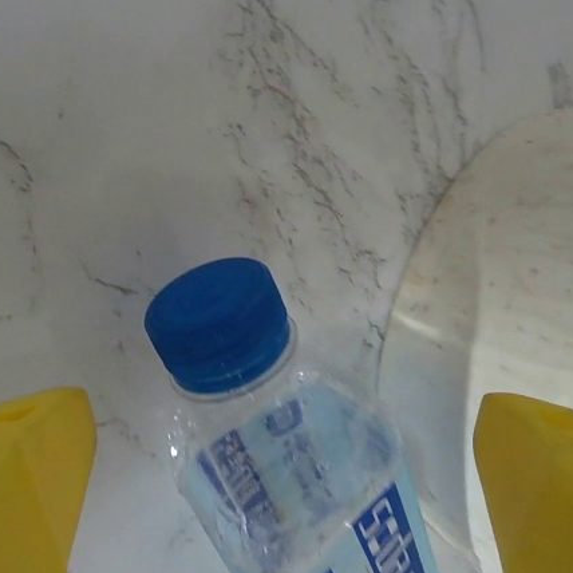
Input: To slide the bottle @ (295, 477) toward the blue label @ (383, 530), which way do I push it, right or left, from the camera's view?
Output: right
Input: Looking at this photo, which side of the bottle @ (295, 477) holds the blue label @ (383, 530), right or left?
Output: right
